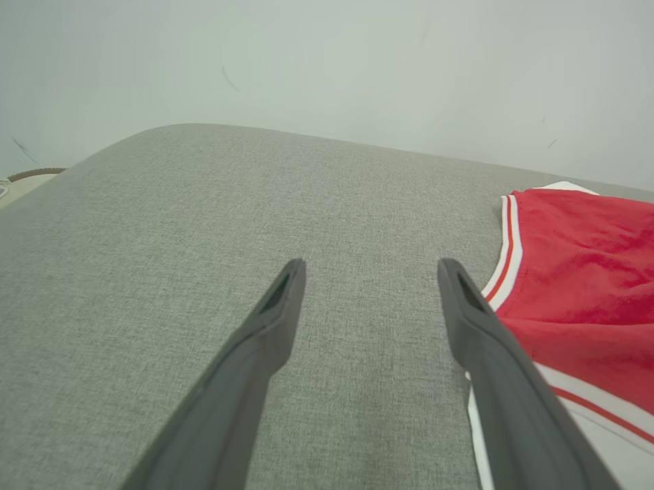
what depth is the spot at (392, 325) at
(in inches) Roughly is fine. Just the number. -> 7
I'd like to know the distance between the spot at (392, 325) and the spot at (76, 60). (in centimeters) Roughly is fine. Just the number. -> 71
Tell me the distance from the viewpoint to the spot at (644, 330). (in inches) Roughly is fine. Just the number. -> 6
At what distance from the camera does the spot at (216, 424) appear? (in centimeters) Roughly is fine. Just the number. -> 6
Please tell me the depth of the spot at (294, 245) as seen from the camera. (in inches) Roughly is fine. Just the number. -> 9
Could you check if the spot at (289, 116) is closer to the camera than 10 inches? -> No.
